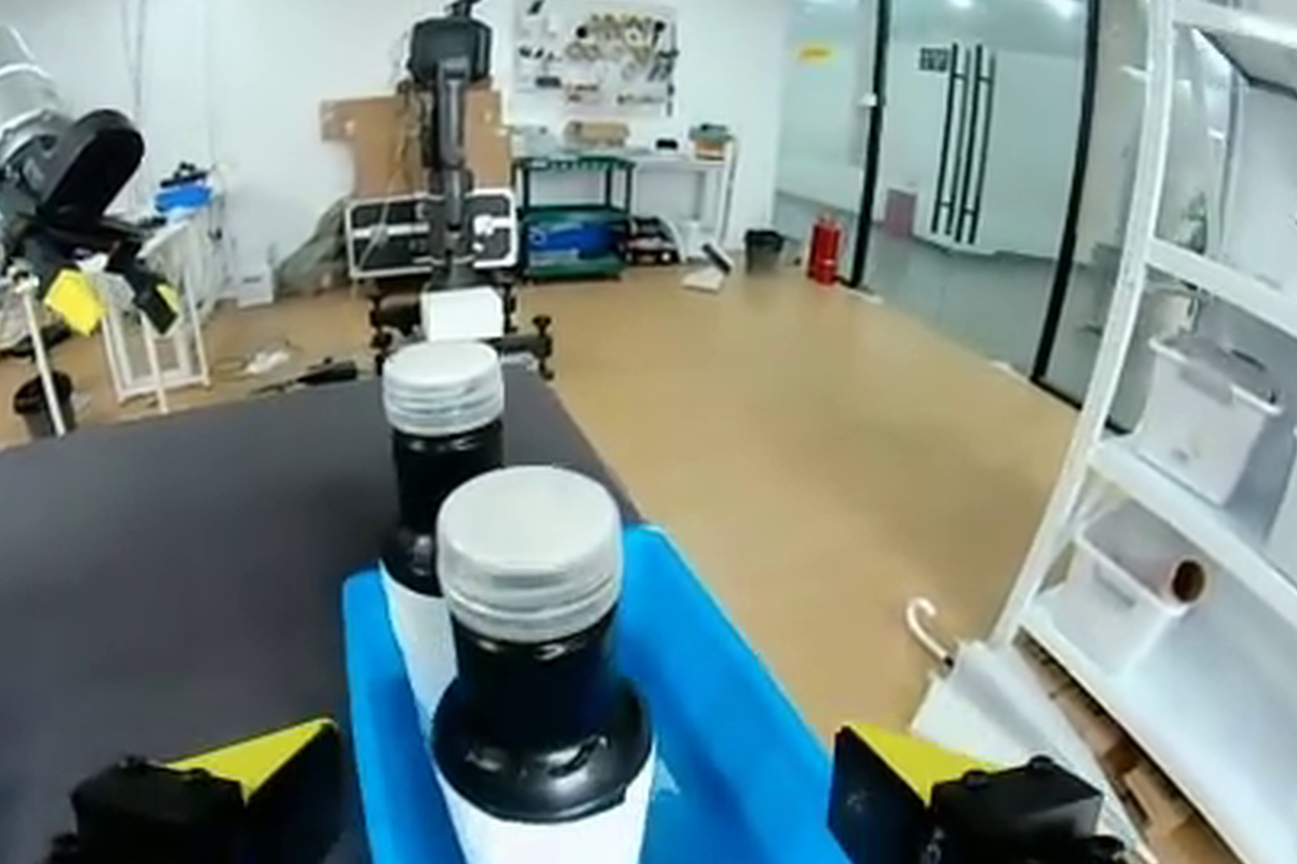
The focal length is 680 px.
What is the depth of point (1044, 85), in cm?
236.7
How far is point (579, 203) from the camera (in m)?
3.970
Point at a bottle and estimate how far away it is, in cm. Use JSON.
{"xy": [544, 740], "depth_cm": 15.8}
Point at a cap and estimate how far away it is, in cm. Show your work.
Location: (531, 563)
Opposite edges: (438, 554), (621, 554)
Apparent span = 621 - 438 = 183 px
True span: about 3.8 cm
Depth = focal length * true span / apparent span = 680 * 3.8 / 183 = 14.1 cm
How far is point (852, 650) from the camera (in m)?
1.460
